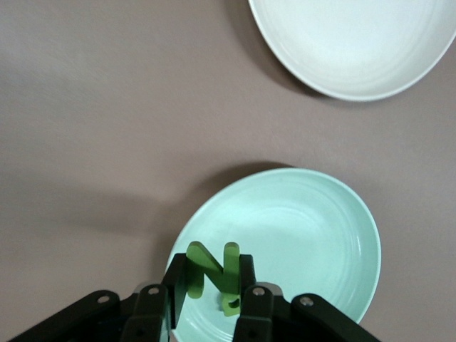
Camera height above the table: 0.227 meters
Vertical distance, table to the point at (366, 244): 0.018 meters
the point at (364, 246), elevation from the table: 0.017 meters
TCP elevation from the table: 0.079 meters
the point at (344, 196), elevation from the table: 0.019 meters
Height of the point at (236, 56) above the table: 0.000 meters
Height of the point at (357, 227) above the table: 0.015 meters
